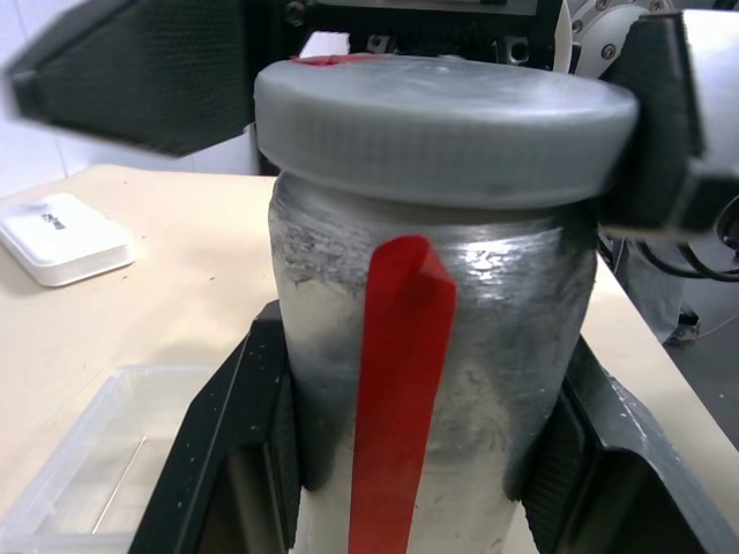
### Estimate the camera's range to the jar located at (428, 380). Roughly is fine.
0.06 meters

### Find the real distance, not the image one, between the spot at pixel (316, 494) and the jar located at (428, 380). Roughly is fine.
0.03 meters

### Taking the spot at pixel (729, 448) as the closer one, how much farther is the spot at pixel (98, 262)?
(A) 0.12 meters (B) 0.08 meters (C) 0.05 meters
(A) 0.12 meters

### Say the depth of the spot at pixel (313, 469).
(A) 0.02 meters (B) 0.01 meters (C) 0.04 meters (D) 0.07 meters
(D) 0.07 meters

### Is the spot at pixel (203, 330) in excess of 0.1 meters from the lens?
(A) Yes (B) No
(A) Yes

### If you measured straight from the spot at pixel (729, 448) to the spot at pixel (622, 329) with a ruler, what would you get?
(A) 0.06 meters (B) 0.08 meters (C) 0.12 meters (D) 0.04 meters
(C) 0.12 meters

